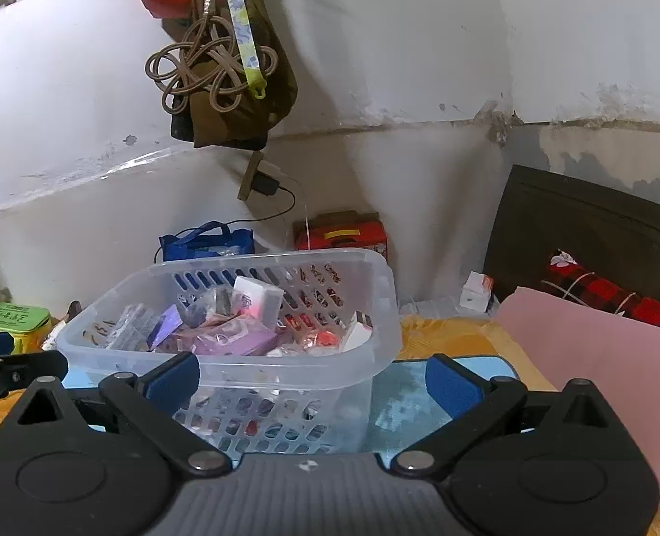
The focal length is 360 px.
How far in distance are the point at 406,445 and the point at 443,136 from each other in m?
0.964

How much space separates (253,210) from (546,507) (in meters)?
0.968

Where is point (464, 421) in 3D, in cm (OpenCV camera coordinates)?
(3.0, 3.3, 6.9)

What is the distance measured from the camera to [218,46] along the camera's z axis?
0.594 metres

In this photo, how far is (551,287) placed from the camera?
0.760 m

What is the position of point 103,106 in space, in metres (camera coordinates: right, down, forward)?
(-0.614, -0.447, 0.758)

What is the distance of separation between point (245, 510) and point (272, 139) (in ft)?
3.142

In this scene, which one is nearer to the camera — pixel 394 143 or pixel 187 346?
pixel 187 346

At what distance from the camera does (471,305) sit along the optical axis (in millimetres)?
1074

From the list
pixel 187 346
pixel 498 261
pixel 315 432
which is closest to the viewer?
pixel 315 432

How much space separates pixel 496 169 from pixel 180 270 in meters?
1.068

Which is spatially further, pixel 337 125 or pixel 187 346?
pixel 337 125

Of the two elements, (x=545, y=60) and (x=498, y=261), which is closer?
(x=545, y=60)

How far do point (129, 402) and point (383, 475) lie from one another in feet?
0.194

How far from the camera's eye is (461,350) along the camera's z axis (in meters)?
0.660

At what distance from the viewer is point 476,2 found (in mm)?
867

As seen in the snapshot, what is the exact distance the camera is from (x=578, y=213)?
782mm

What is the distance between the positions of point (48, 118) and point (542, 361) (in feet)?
4.561

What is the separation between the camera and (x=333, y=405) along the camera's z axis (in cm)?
22.0

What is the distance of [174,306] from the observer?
0.346m

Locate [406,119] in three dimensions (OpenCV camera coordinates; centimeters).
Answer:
(22.9, -43.8, 96.9)

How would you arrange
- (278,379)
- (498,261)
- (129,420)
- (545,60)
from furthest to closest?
(498,261) → (545,60) → (278,379) → (129,420)

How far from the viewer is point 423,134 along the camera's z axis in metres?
0.991
